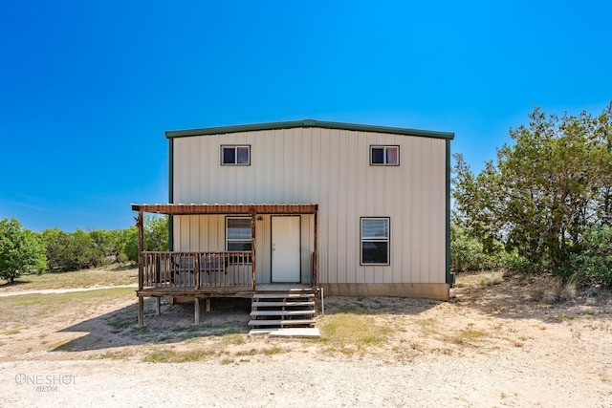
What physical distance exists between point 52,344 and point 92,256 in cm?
1913

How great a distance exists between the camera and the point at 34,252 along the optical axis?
17.9m

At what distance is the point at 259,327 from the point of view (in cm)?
736

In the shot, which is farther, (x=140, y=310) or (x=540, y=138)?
(x=540, y=138)

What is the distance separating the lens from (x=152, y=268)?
8148 millimetres

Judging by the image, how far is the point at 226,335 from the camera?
6.88 m

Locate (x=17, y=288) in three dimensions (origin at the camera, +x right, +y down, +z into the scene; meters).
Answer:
(-13.20, 3.85, 15.16)

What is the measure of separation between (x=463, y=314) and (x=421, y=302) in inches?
48.3

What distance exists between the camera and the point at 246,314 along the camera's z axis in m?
8.54

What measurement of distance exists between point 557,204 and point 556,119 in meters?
3.10

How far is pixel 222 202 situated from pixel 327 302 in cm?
420

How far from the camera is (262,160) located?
32.4 ft

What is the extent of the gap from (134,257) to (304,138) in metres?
19.0

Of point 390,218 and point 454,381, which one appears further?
point 390,218

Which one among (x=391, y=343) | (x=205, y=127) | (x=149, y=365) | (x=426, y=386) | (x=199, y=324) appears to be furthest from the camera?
(x=205, y=127)

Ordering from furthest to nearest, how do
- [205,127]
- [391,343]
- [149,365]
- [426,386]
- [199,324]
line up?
1. [205,127]
2. [199,324]
3. [391,343]
4. [149,365]
5. [426,386]

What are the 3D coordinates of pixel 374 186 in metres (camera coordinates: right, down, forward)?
(2.04, -0.51, 9.89)

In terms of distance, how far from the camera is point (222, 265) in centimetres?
919

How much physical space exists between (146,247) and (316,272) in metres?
18.0

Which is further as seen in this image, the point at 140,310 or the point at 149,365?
the point at 140,310

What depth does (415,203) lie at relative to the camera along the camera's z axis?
9922 mm

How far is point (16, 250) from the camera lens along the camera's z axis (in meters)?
17.0

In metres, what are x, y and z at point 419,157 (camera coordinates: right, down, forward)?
(3.41, -1.41, 9.97)
